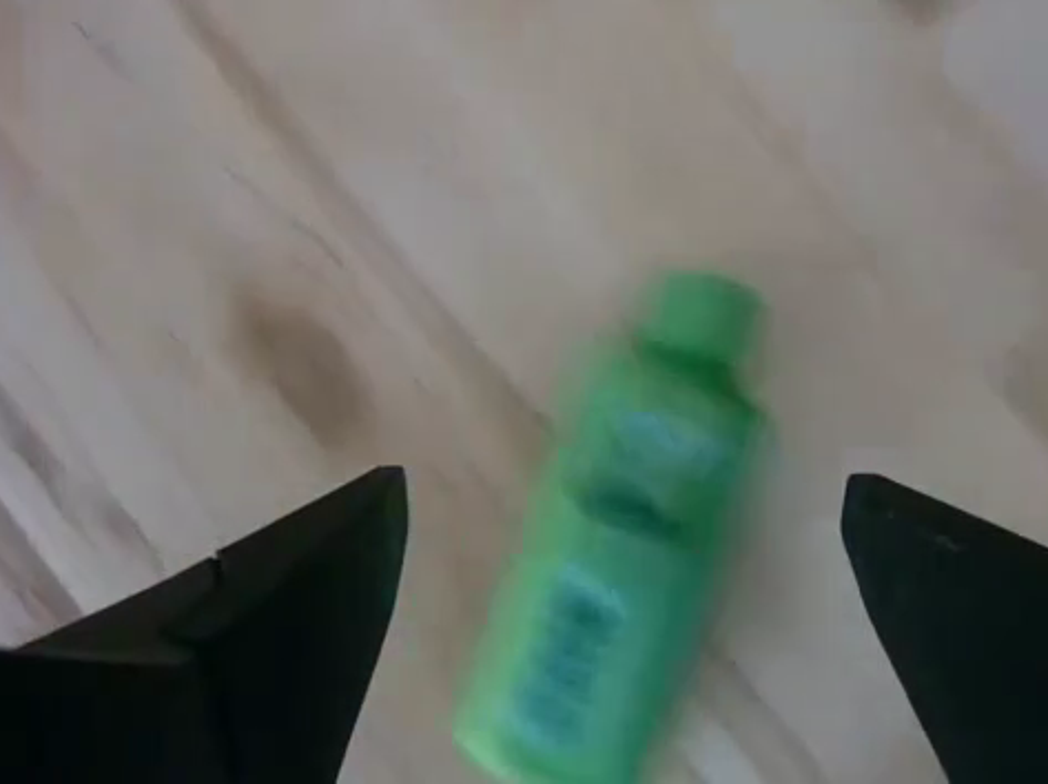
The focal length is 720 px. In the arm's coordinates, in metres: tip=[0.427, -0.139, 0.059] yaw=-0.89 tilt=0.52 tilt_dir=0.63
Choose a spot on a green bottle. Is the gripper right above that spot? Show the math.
Green bottle: at (590, 641)
Going straight down, the gripper lands at: (617, 516)
Offset right in the image ≈ -0.005 m
Offset up in the image ≈ -0.022 m
Image right, in the arm's axes = (cos(yaw), sin(yaw)) = (cos(-0.89), sin(-0.89)) = (0.629, -0.777)
Image up, in the arm's axes = (-sin(yaw), cos(yaw)) = (0.777, 0.629)
Move = offset right × image right + offset up × image up = -0.005 × (0.629, -0.777) + (-0.022) × (0.777, 0.629) = (-0.020, -0.010) m
New position = tip + move = (0.427, -0.139) + (-0.020, -0.010) = (0.407, -0.149) m
Distance to move = √((-0.020)² + (-0.010)²) = 0.022 m
Lined up (within 0.02 m)? 0.022 ≥ 0.02, so no
